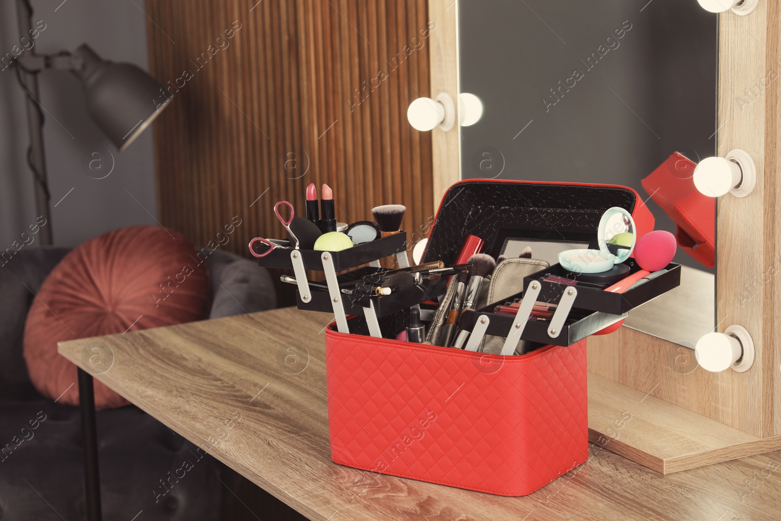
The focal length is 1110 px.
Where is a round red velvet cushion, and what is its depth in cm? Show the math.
Position in the image: (112, 301)
Endpoints: (27, 363), (191, 243)
Size in the image = √((191 - 27)² + (363 - 243)²) = 203 px
Actual size ≈ 38.2 cm
Distance from the camera = focal length × actual size / size in the image = 1110 × 38.2 / 203 = 208.9 cm
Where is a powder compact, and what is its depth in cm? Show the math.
Position in the image: (608, 246)
Endpoints: (574, 273), (633, 221)
Size in the image = √((633 - 574)² + (273 - 221)²) = 79 px
Actual size ≈ 7.7 cm
Distance from the camera = focal length × actual size / size in the image = 1110 × 7.7 / 79 = 108.2 cm
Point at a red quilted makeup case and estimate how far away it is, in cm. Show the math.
Position in the image: (466, 386)
Endpoints: (408, 477), (574, 184)
Size in the image = √((574 - 408)² + (477 - 184)²) = 337 px
Actual size ≈ 33.2 cm
Distance from the camera = focal length × actual size / size in the image = 1110 × 33.2 / 337 = 109.4 cm
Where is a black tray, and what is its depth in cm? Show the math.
Position in the image: (540, 328)
Endpoints: (460, 322), (621, 319)
Size in the image = √((621 - 460)² + (322 - 319)²) = 161 px
Actual size ≈ 15.1 cm
Distance from the camera = focal length × actual size / size in the image = 1110 × 15.1 / 161 = 104.1 cm
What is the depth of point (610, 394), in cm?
130.6
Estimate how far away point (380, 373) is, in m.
1.100
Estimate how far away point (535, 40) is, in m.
1.408
